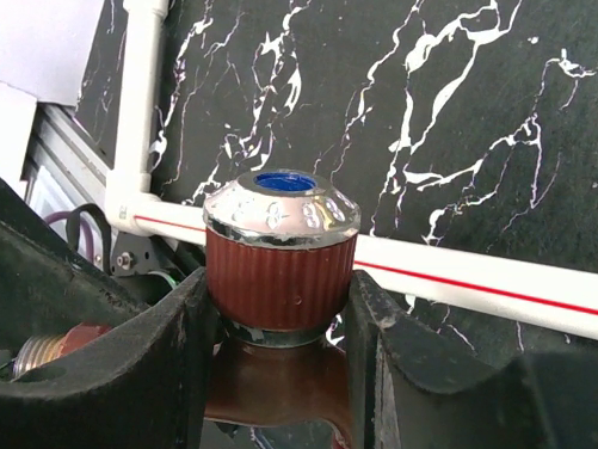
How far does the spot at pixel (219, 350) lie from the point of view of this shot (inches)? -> 5.2 in
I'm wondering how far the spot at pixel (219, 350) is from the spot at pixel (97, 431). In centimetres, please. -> 6.5 cm
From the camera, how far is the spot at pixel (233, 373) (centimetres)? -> 12.8 cm
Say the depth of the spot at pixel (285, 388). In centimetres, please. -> 12.7 cm
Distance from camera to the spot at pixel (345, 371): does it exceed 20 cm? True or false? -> false
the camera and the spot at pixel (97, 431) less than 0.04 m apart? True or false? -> false
